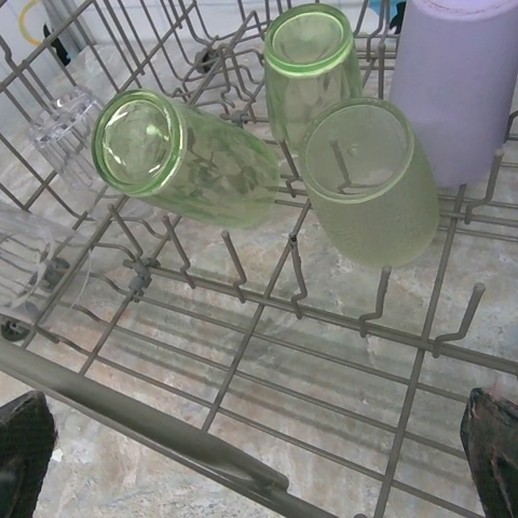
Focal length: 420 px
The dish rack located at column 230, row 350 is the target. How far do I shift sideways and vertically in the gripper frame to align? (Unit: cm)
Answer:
1.8 cm to the left and 13.1 cm down
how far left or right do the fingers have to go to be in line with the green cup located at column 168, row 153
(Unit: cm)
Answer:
5.0 cm to the left
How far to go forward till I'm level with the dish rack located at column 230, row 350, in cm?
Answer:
19.0 cm
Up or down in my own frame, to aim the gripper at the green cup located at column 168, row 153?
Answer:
up
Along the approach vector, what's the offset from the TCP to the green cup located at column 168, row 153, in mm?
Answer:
175 mm
